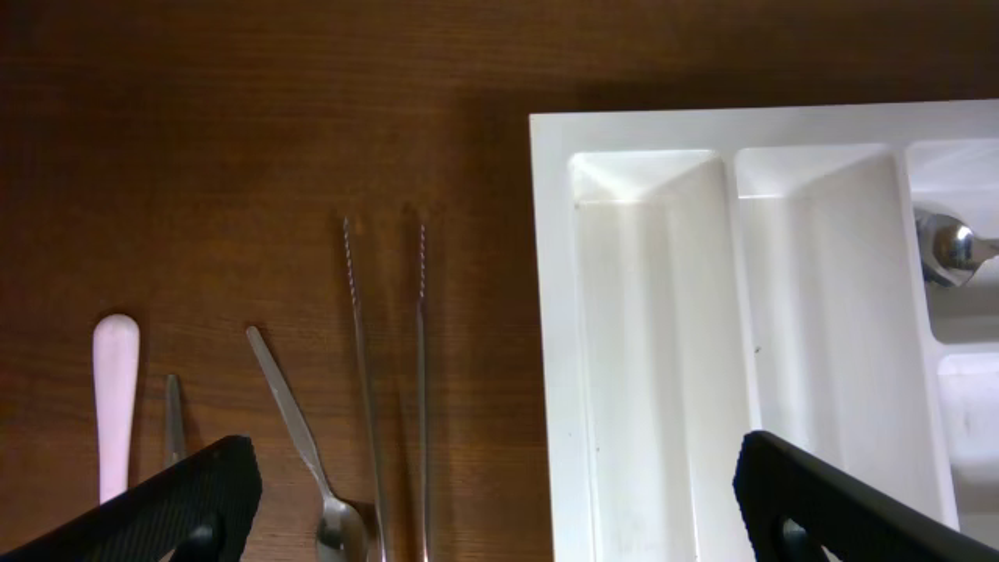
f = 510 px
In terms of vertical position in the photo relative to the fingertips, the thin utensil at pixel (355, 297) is further up.
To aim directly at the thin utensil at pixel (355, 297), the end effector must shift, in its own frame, down.
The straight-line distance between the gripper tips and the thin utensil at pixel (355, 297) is 19.5 centimetres.
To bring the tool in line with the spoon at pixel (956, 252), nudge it right.
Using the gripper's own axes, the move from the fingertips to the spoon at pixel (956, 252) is 23.9 centimetres to the right, 2.9 centimetres down and 17.3 centimetres forward.
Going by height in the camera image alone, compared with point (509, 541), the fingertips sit higher.
